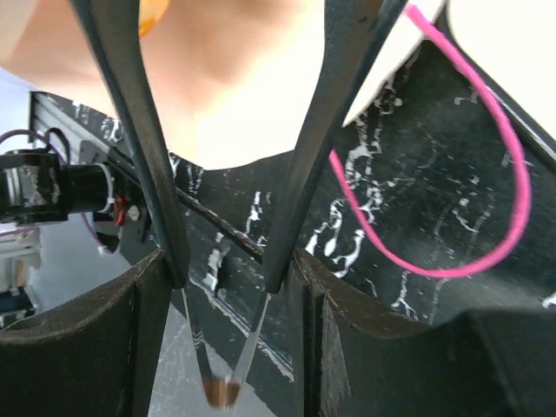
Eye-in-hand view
**Question:** Let me know the depth of the spot at column 253, row 393. A rough figure will do.
**Answer:** About 35 centimeters.

**Question:** Let me know the depth of the spot at column 124, row 76. A rough figure will do.
**Answer:** About 9 centimeters.

**Question:** Let me know the depth of the spot at column 343, row 245. A rough figure will do.
**Answer:** About 28 centimeters.

**Question:** Let me know the depth of the spot at column 307, row 314. A rough figure will do.
**Answer:** About 11 centimeters.

**Question:** Let me know the depth of the spot at column 147, row 322. A rough figure will do.
**Answer:** About 11 centimeters.

**Question:** Let me know the depth of the spot at column 37, row 234. A rough figure will do.
**Answer:** About 71 centimeters.

